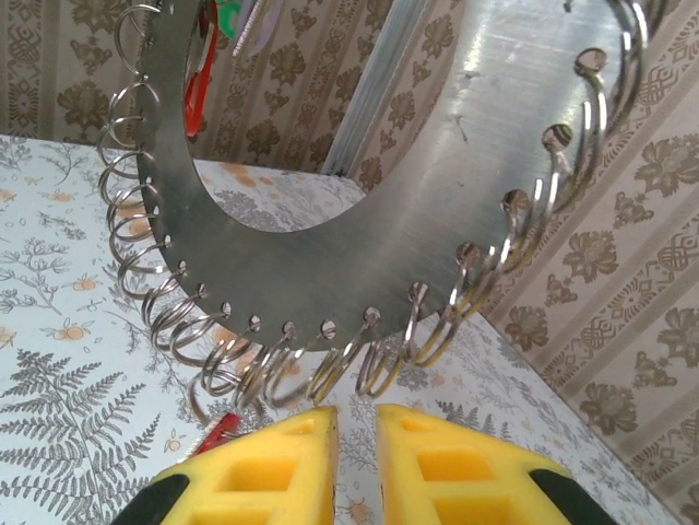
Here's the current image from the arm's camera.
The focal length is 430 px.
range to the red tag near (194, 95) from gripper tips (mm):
109
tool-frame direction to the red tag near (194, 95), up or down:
up
